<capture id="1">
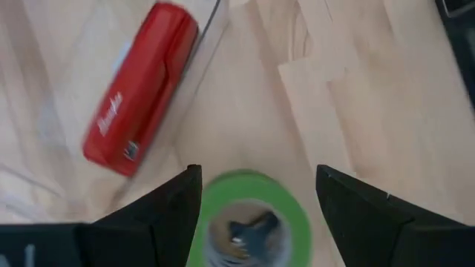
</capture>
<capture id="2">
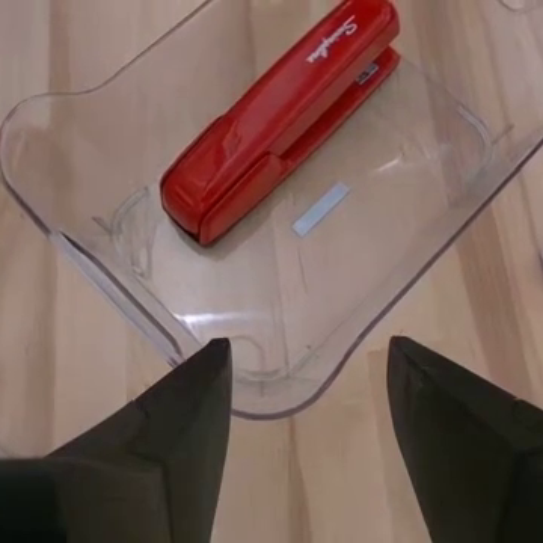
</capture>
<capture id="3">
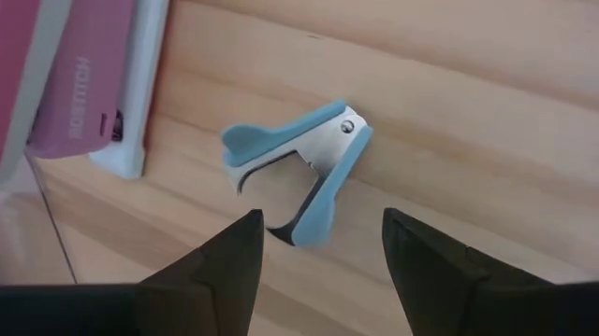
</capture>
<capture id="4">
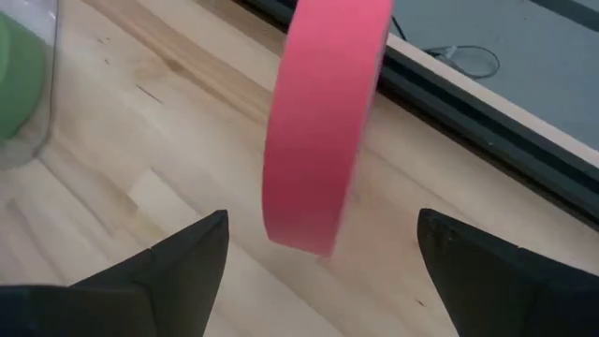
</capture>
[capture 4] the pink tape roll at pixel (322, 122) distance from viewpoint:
7.9 centimetres
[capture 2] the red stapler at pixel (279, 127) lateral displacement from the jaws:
left: 0.4 centimetres
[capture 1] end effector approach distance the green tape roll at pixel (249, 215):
12.6 centimetres
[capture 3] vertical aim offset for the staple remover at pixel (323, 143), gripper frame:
up: 2.5 centimetres
